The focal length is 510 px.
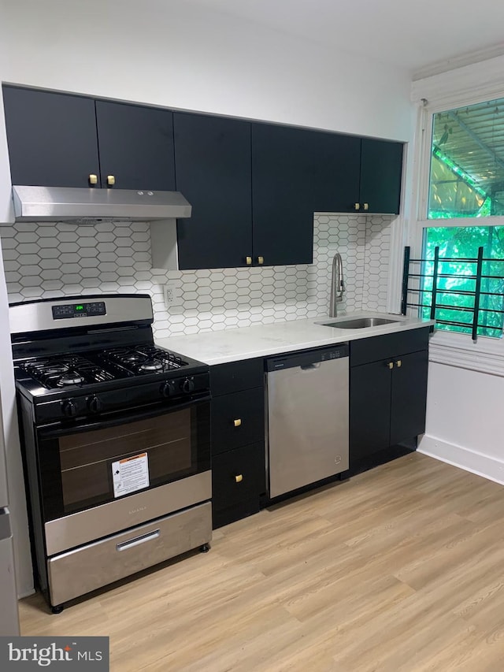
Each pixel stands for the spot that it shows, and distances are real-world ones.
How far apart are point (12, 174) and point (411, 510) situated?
2.55 meters

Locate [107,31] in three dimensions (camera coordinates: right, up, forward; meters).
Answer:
(-0.62, 1.30, 2.20)

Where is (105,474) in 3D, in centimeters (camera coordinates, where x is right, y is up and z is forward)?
(-60, -57, 210)

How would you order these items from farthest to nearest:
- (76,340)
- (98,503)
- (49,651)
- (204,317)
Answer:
(204,317) > (76,340) > (98,503) > (49,651)

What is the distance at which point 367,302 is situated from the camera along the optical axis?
12.7ft

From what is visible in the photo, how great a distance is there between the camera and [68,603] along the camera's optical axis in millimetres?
2119

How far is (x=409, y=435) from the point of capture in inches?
136

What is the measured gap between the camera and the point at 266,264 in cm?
288

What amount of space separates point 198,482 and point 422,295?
6.96 ft

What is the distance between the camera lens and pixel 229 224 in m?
2.71

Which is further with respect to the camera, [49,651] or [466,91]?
[466,91]

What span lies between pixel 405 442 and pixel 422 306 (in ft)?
3.11

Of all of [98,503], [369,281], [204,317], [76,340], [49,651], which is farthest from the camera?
[369,281]

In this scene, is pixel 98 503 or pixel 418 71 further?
pixel 418 71

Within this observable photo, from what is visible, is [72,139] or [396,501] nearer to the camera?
[72,139]

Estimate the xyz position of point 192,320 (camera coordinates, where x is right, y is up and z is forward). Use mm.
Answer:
(-348, 92, 3008)

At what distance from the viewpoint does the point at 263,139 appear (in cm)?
277

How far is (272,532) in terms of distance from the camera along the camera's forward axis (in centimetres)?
263

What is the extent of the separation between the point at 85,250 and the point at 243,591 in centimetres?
176

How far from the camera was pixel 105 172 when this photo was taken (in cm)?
229

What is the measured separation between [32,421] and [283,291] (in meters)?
1.91

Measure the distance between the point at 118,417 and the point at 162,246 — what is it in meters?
1.00

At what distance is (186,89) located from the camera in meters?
2.45
